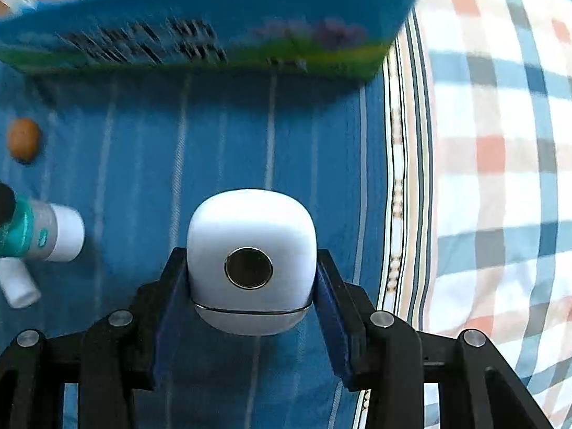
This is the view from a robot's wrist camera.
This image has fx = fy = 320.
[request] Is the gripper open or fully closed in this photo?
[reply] Open
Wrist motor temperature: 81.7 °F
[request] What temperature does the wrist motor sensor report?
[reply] The wrist motor sensor reports 81.7 °F.
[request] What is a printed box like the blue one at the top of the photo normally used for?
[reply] It is normally used for packaging and storing a product.
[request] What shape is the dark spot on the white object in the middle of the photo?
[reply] Round
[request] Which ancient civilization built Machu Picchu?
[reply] Machu Picchu was built by the Inca.
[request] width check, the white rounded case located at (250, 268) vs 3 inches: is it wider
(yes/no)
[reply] No.
